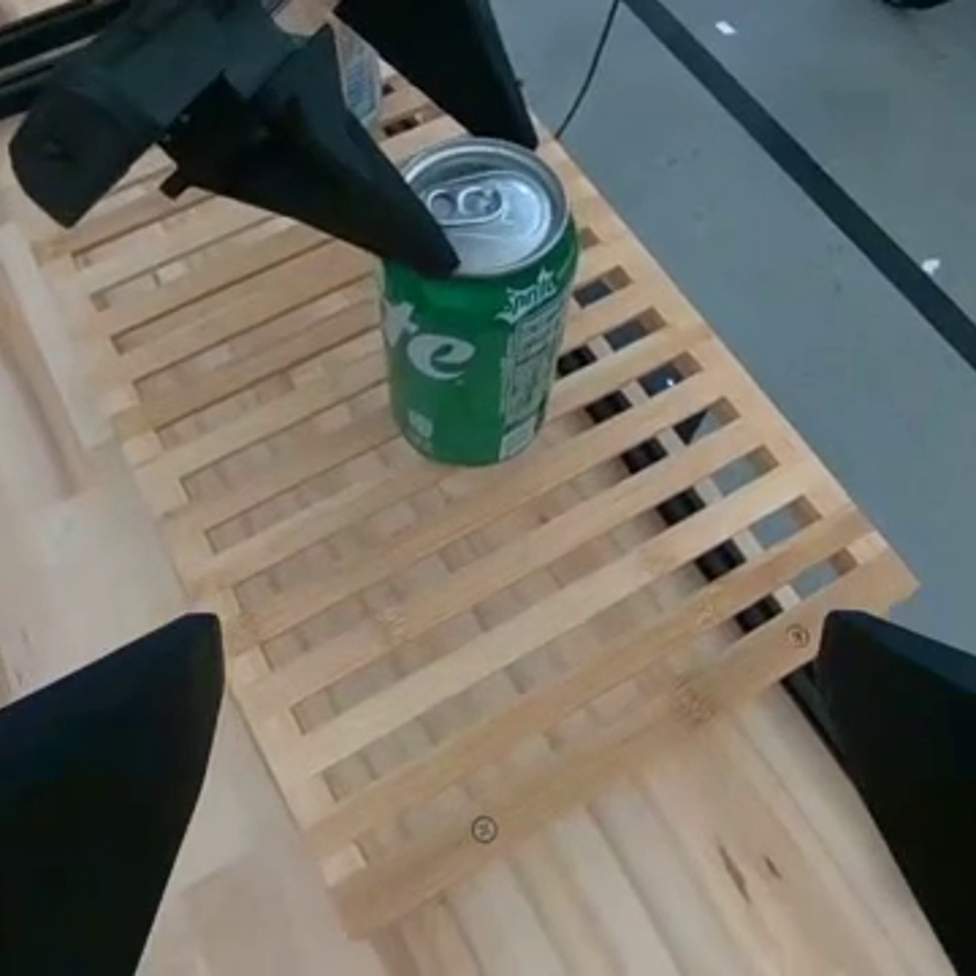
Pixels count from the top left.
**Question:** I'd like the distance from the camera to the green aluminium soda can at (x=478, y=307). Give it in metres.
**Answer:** around 0.27 m

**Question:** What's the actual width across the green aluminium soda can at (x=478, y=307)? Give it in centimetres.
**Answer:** around 6 cm

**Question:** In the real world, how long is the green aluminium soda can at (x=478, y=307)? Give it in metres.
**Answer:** around 0.12 m

